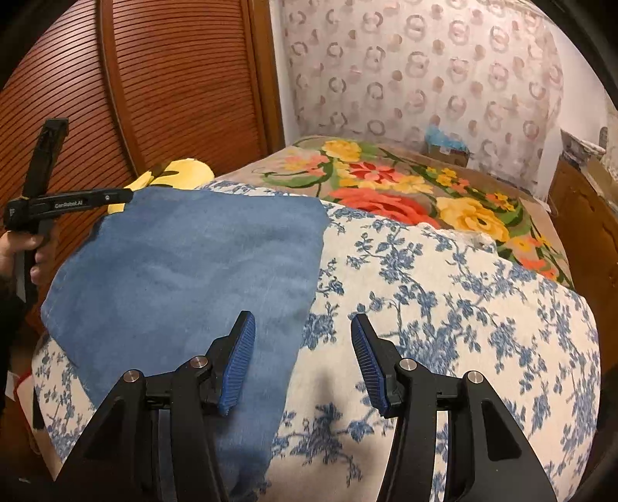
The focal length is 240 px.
depth of point (248,96)
Reply in plain English. 37.8 inches from the camera.
Given 20 inches, is point (228,138) nearer the camera than that? (Y/N) N
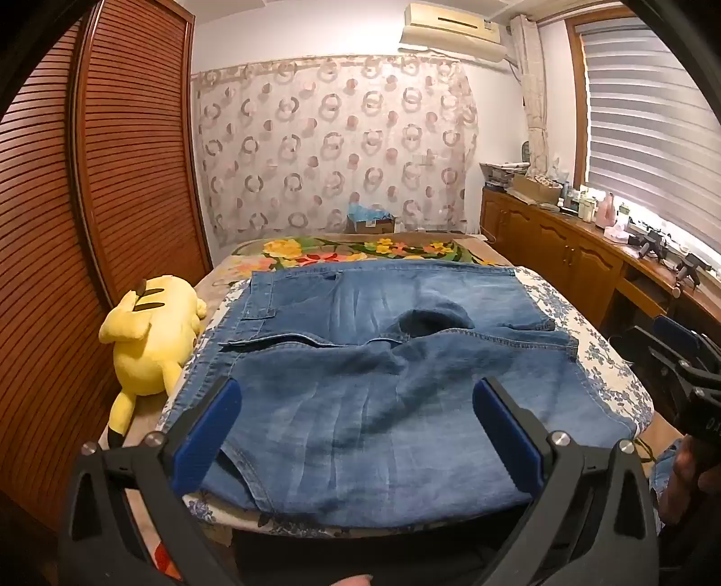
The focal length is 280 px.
depth of point (244,155)
Reply in plain English. 72.5 inches from the camera.
Given 52 inches, is point (470,191) nearer the camera than that? (Y/N) N
